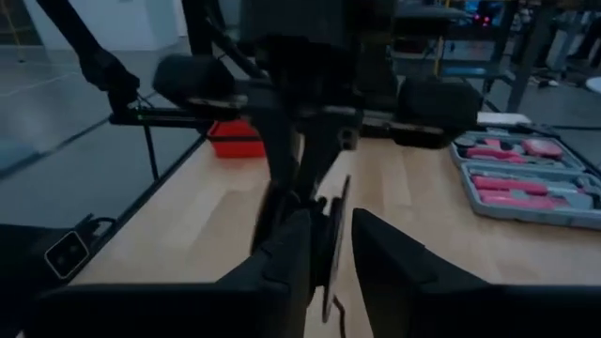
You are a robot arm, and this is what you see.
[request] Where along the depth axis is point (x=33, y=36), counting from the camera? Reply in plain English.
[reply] 4.29 m from the camera.
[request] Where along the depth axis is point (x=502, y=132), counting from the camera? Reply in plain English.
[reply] About 0.63 m.
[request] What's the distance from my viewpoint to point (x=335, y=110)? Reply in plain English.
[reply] I'd say 0.18 m.
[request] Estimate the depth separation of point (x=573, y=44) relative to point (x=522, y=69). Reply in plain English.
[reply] Just about 0.91 m.
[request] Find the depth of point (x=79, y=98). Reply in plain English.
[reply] Roughly 3.20 m.
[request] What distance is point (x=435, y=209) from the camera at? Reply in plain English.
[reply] Looks like 0.46 m.
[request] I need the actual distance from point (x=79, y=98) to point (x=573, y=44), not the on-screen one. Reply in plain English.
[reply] I get 5.34 m.
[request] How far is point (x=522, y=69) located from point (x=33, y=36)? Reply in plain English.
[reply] My estimate is 5.96 m.
